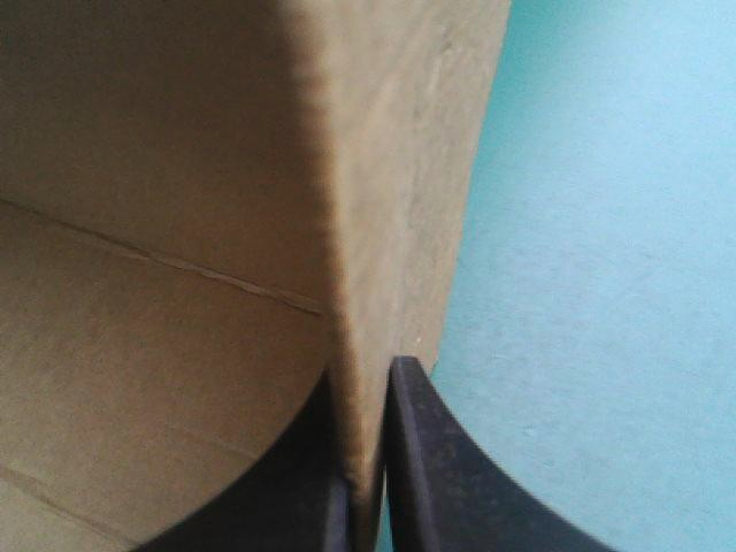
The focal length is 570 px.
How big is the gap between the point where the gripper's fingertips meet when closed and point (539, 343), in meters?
0.123

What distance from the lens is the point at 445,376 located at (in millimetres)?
219

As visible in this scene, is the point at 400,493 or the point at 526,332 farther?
the point at 526,332

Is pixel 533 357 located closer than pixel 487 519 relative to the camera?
No

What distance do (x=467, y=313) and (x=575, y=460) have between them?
6.6cm

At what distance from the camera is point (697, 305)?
0.231 meters

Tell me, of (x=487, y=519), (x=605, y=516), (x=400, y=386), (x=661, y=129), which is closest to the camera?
(x=487, y=519)

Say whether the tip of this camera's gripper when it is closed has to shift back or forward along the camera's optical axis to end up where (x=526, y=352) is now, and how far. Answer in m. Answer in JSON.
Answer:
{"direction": "forward", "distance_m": 0.102}

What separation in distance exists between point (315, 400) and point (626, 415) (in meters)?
0.156

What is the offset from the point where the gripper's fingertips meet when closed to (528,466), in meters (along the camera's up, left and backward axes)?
(-0.044, -0.056, -0.079)

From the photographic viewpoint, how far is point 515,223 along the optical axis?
0.255 meters

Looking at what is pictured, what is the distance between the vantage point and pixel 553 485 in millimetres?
198

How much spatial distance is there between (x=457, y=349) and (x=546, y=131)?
12.6 centimetres

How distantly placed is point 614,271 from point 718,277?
41mm

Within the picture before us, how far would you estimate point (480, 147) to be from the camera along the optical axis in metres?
0.279

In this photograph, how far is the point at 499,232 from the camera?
0.253 meters

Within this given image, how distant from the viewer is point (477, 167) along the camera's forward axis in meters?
0.272

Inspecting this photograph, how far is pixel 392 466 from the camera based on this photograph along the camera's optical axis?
9.7 centimetres

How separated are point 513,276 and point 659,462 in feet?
0.280

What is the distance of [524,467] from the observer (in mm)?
201

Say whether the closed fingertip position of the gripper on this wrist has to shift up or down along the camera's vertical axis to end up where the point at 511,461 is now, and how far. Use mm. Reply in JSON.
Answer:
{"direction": "down", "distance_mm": 43}

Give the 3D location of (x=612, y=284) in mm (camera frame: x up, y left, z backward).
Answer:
(-15, -102, -238)

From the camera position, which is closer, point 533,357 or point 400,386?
point 400,386

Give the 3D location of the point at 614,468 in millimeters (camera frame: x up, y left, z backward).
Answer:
(-77, -86, -200)

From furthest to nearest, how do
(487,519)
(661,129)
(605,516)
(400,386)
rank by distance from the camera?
(661,129)
(605,516)
(400,386)
(487,519)

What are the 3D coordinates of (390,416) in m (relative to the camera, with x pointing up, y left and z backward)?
(-0.029, -0.004, -0.100)

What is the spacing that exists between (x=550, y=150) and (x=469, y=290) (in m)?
0.089
